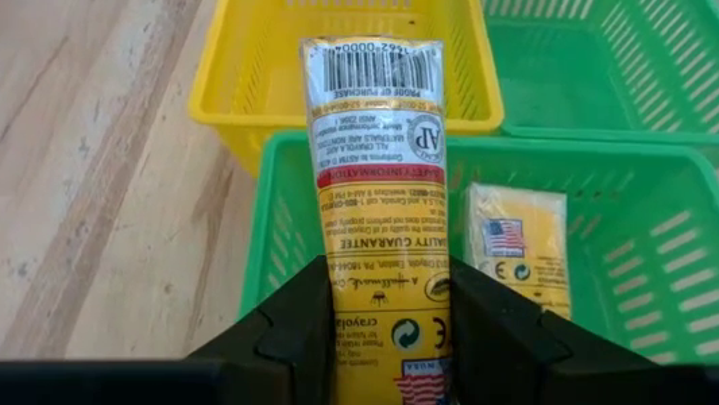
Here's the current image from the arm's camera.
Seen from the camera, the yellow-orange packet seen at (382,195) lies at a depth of 86 millimetres.
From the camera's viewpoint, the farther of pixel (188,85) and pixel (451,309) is pixel (188,85).
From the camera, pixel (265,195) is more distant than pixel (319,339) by 60 millimetres.
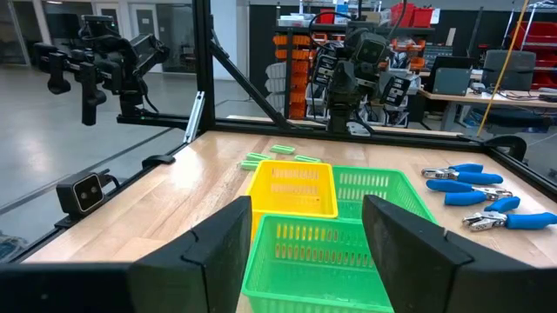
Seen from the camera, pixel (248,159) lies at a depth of 601 millimetres.
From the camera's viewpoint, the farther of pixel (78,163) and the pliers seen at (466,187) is pixel (78,163).
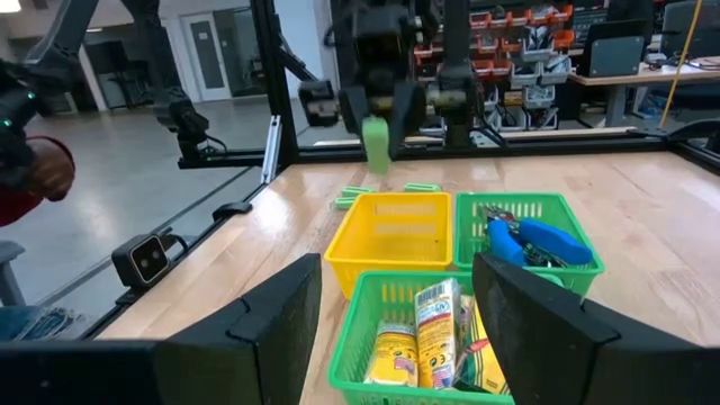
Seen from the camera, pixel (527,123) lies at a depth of 2270 millimetres.
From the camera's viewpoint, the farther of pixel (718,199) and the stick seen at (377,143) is pixel (718,199).
